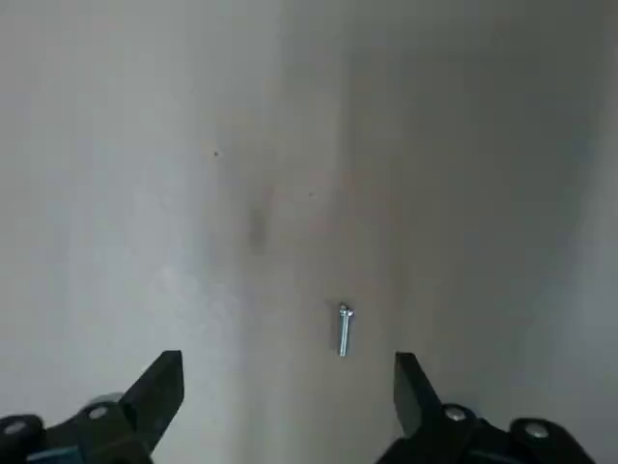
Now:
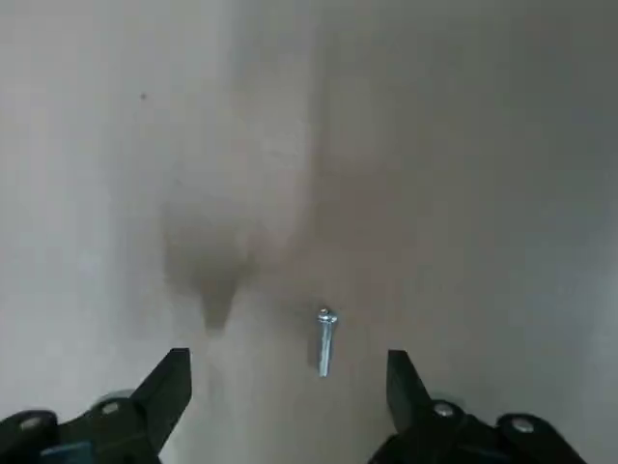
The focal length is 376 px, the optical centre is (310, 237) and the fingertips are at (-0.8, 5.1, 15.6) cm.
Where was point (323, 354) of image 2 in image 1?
[342, 338]
